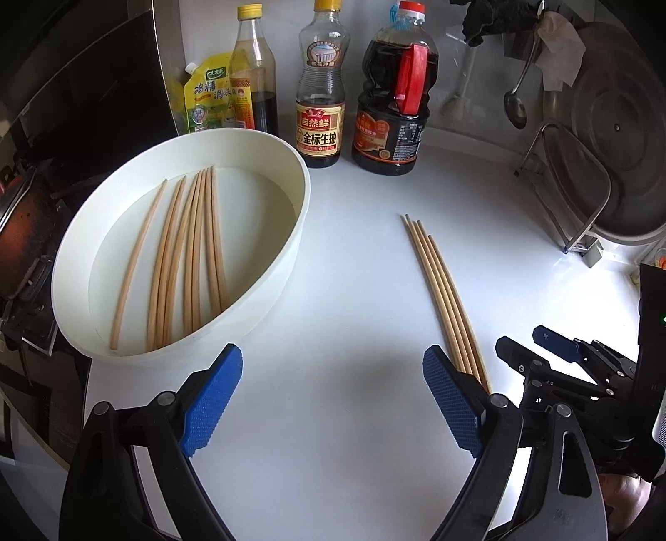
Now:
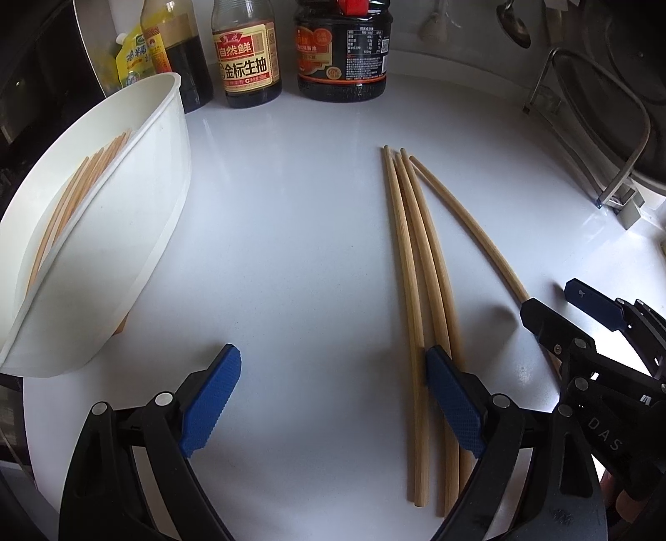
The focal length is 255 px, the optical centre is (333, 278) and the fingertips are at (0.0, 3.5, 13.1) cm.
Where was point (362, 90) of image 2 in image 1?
[399, 167]
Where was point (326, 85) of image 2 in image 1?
[375, 160]
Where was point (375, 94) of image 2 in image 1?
[407, 170]
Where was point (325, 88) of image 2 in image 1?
[373, 162]
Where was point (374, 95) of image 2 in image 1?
[406, 171]
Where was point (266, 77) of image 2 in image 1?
[334, 148]
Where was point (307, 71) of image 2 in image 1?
[364, 148]
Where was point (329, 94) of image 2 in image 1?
[376, 167]
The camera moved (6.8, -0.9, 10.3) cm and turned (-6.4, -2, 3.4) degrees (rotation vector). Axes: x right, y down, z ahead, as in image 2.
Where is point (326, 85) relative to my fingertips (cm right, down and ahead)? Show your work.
Match in image 1: (375, 160)
Lens distortion: too large to triangulate
Depth ≈ 20.4 cm
Right of the camera ≈ -0.6 cm
Down from the camera ≈ -19.4 cm
From the fingertips = (right, down, depth) − fingertips = (-0.6, -19.4, 20.4) − (0.0, 3.5, 13.1) = (-0.6, -22.9, 7.3) cm
Would the fingertips close on that exact spot? no
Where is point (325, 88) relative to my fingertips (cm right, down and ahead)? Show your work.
Match in image 1: (373, 162)
Lens distortion: too large to triangulate
Depth ≈ 20.7 cm
Right of the camera ≈ -0.8 cm
Down from the camera ≈ -19.3 cm
From the fingertips = (right, down, depth) − fingertips = (-0.8, -19.3, 20.7) − (0.0, 3.5, 13.1) = (-0.8, -22.8, 7.6) cm
Would the fingertips close on that exact spot? no
